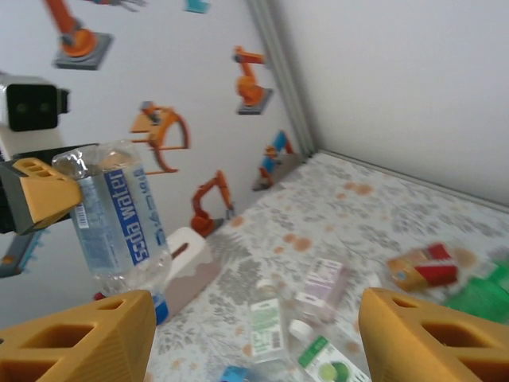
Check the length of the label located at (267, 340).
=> 8.6 centimeters
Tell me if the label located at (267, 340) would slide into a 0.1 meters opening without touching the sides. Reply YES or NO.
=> YES
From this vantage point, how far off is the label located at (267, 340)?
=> 50.0 centimeters
